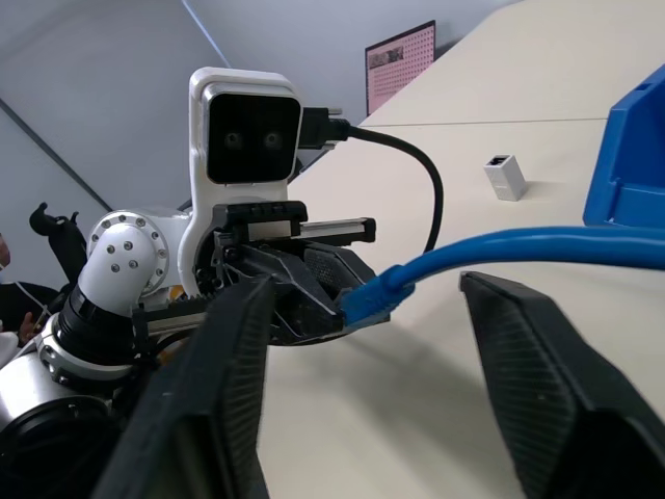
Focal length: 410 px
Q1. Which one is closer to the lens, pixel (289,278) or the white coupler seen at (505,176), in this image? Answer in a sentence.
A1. It's pixel (289,278).

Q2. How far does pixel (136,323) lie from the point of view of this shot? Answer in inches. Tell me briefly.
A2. Roughly 6.2 inches.

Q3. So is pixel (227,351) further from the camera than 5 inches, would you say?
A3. nope

